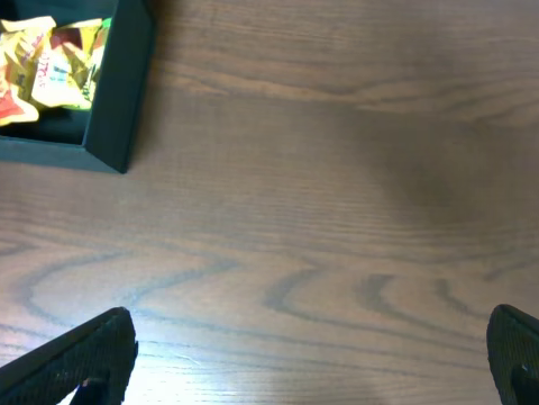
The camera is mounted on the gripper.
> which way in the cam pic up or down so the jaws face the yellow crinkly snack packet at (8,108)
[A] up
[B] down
A
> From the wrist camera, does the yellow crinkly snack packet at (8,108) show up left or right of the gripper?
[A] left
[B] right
A
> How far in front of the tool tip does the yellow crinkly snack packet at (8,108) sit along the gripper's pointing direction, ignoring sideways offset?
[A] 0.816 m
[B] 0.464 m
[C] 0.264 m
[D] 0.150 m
C
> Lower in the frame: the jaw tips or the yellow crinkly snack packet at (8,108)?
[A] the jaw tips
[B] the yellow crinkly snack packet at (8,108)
A
